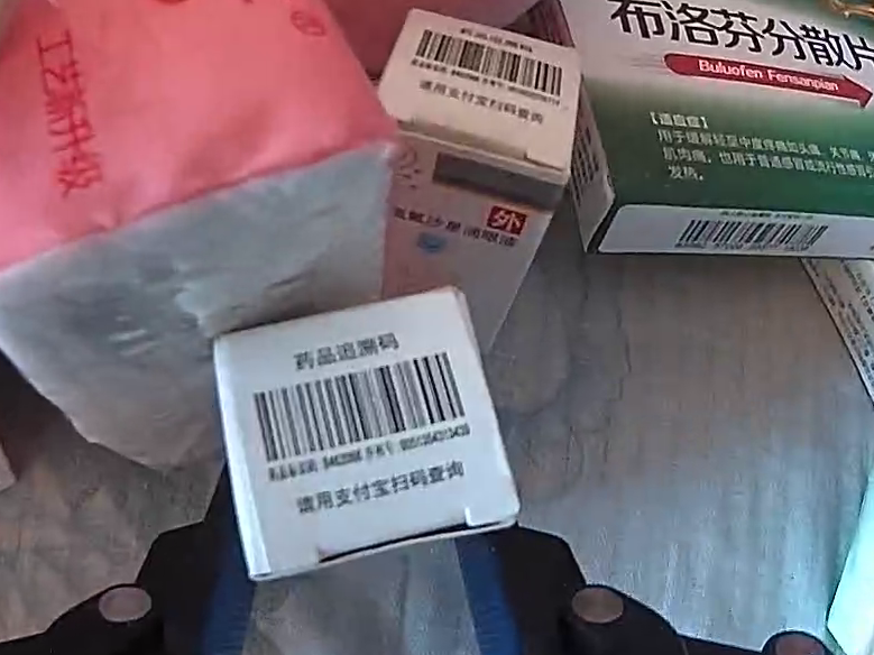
Q1. If a printed copy of the photo were rotated by 180 degrees once, where would the pink tissue pack be, right or left?
A1. right

Q2. Suppose the barcode slid a tiny bit right within the picture. Would its on-screen distance from the pink tissue pack grow?
A2. yes

